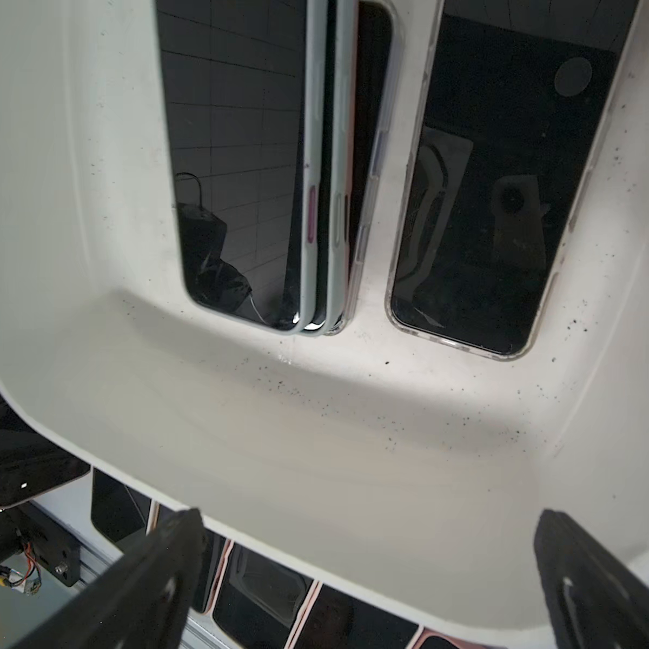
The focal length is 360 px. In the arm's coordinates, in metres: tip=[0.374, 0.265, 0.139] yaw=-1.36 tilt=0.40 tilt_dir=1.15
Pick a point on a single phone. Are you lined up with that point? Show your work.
Single phone: at (492, 197)
Going straight down, the gripper lands at: (441, 375)
Offset right in the image ≈ 0.021 m
Offset up in the image ≈ 0.087 m
Image right, in the arm's axes = (cos(yaw), sin(yaw)) = (cos(-1.36), sin(-1.36)) = (0.209, -0.978)
Image up, in the arm's axes = (-sin(yaw), cos(yaw)) = (0.978, 0.209)
Move = offset right × image right + offset up × image up = 0.021 × (0.209, -0.978) + 0.087 × (0.978, 0.209) = (0.089, -0.002) m
Target = tip + move = (0.374, 0.265) + (0.089, -0.002) = (0.463, 0.263) m
Length of the move = √(0.089² + (-0.002)²) = 0.089 m
Lined up (within 0.02 m)? 0.089 ≥ 0.02, so no
